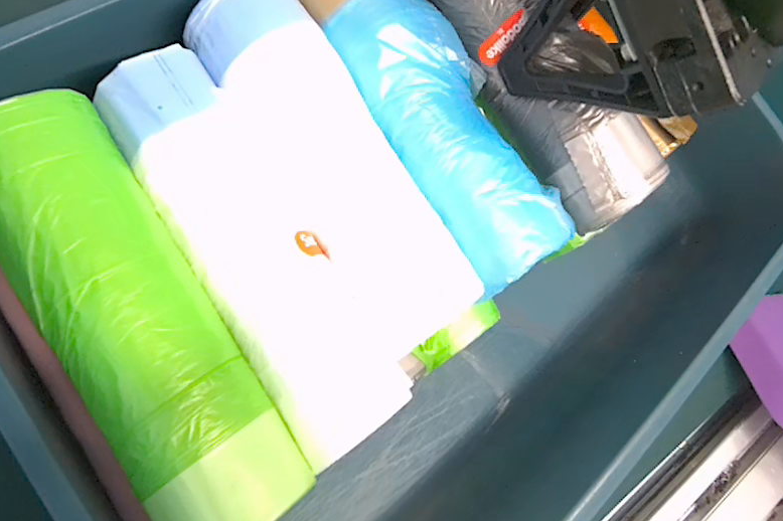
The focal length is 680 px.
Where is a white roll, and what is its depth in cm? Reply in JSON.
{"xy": [207, 163], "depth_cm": 22.6}
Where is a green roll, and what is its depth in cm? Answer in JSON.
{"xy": [94, 264], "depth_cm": 19.8}
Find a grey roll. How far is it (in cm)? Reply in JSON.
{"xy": [590, 151], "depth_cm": 26.9}
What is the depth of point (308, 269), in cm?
22.5
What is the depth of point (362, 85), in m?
0.265
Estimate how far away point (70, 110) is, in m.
0.217
